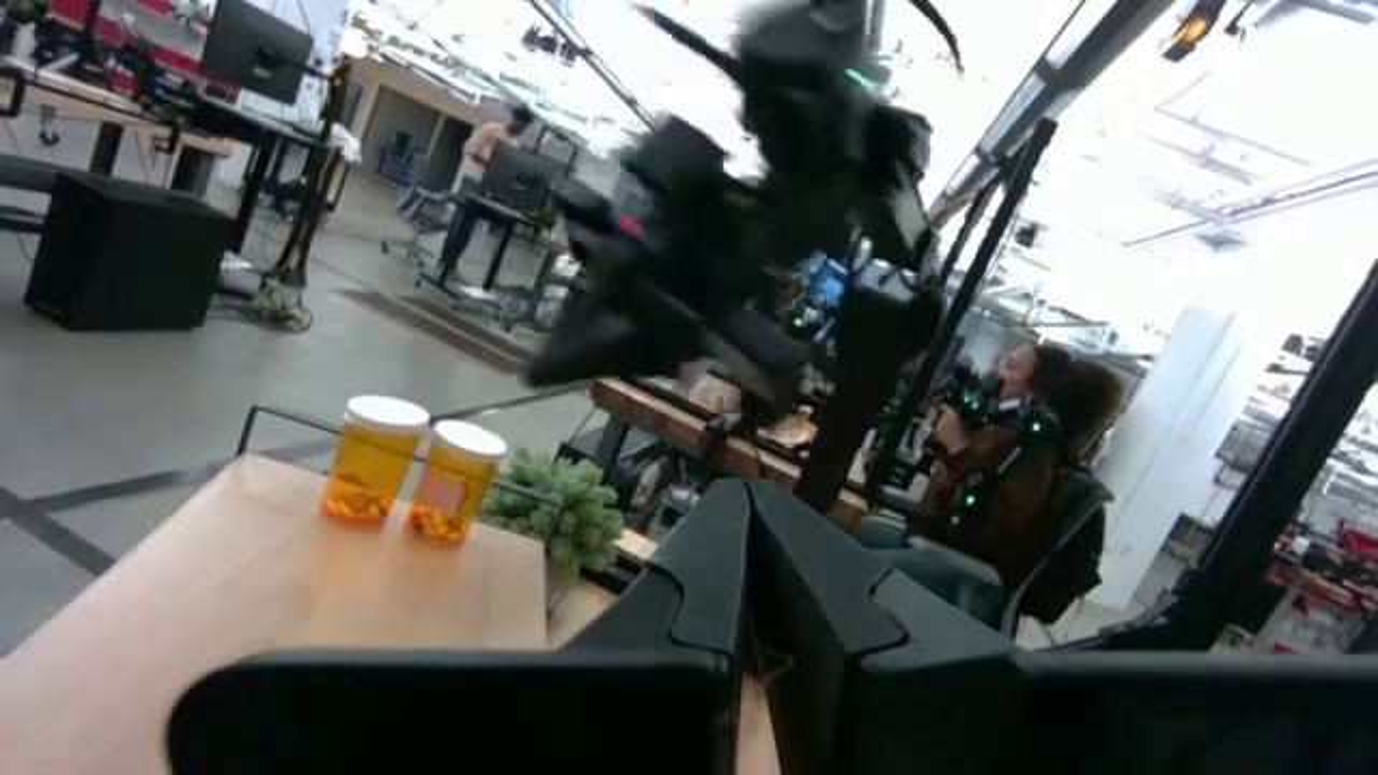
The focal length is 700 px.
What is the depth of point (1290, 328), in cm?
431.9
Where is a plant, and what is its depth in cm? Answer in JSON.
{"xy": [575, 524], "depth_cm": 64.2}
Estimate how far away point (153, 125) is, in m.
3.03
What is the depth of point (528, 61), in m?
5.21
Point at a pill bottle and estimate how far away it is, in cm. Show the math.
Position in the image: (384, 420)
Edges: (358, 523), (392, 398)
Size in the image = √((392 - 358)² + (523 - 398)²) = 130 px
Real size ≈ 7.8 cm
Depth = focal length × real size / size in the image = 700 × 7.8 / 130 = 42.0 cm
